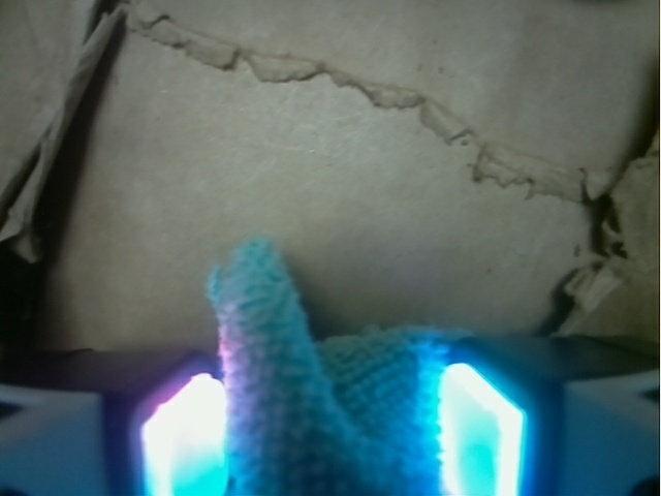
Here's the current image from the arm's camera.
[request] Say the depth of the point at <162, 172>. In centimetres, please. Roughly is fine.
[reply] 7
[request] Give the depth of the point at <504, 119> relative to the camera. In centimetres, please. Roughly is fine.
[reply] 6
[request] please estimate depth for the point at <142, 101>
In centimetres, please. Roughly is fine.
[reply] 6
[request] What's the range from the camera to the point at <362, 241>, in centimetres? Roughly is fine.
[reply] 7
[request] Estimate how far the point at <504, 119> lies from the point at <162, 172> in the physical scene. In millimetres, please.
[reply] 65
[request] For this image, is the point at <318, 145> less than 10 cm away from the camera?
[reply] yes
